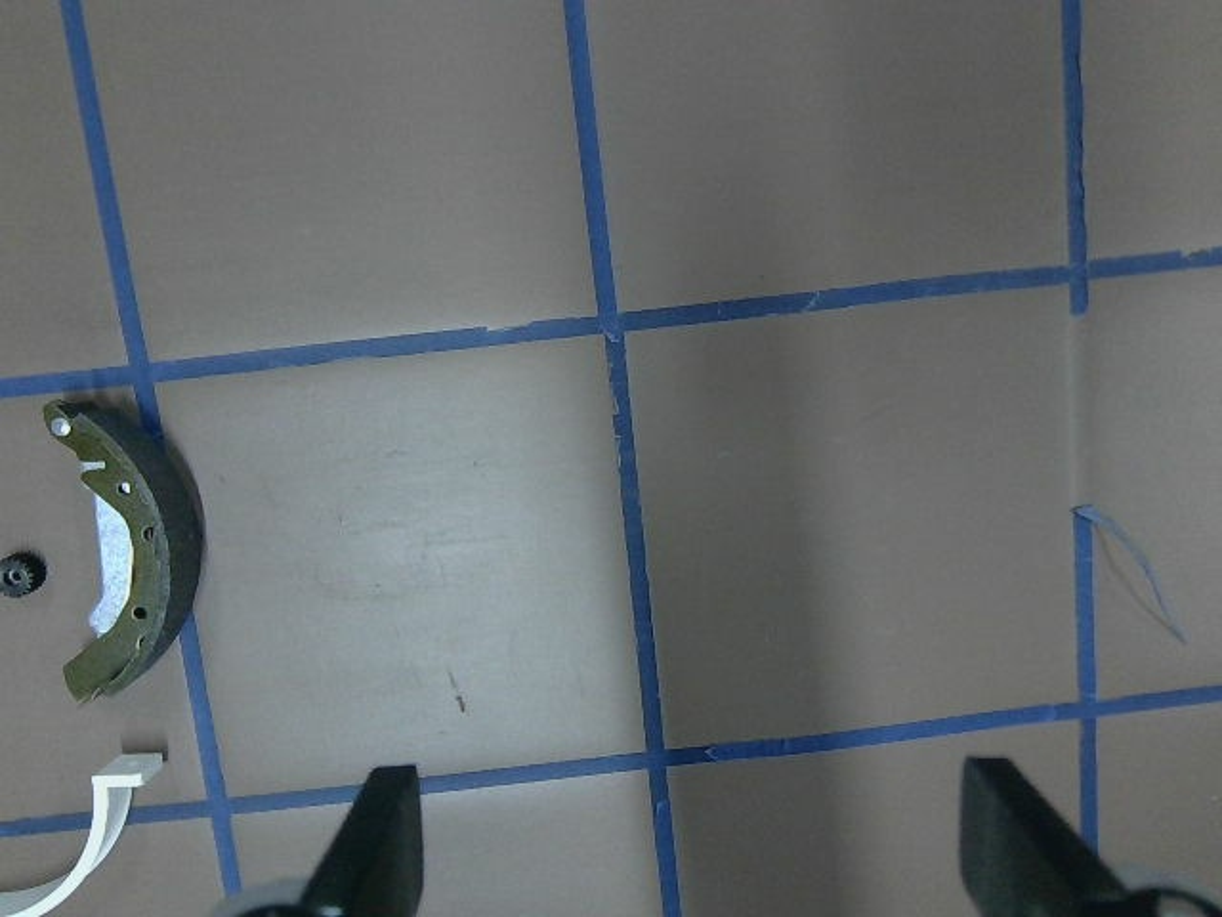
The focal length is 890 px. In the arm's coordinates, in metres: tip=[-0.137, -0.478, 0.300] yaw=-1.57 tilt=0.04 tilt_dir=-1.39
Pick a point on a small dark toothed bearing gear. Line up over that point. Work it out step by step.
Small dark toothed bearing gear: at (23, 572)
Spot straight below the gripper: (623, 508)
Error right in the picture ≈ -0.311 m
Error up in the picture ≈ -0.023 m
Picture right, in the arm's axes = (cos(yaw), sin(yaw)) = (cos(-1.57), sin(-1.57)) = (0.001, -1.000)
Picture up, in the arm's axes = (-sin(yaw), cos(yaw)) = (1.000, 0.001)
Move = error right · picture right + error up · picture up = -0.311 · (0.001, -1.000) + (-0.023) · (1.000, 0.001) = (-0.023, 0.311) m
Goal = tip + move = (-0.137, -0.478) + (-0.023, 0.311) = (-0.160, -0.167) m
Distance to move = √((-0.023)² + 0.311²) = 0.312 m
Lined up already (within 0.02 m)? 0.312 ≥ 0.02, so no
